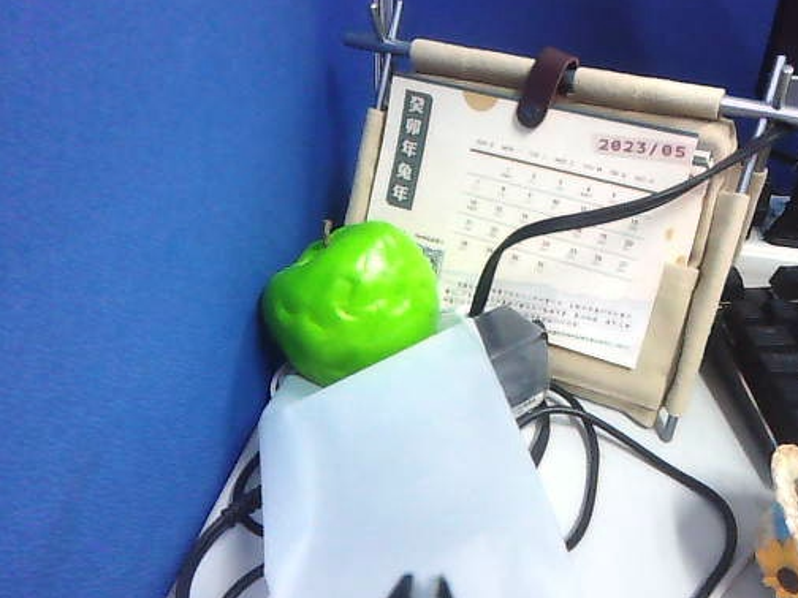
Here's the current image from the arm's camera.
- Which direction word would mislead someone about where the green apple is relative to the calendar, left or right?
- Right
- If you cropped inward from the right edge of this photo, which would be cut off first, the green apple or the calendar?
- The calendar
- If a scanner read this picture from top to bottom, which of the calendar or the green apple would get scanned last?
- The green apple
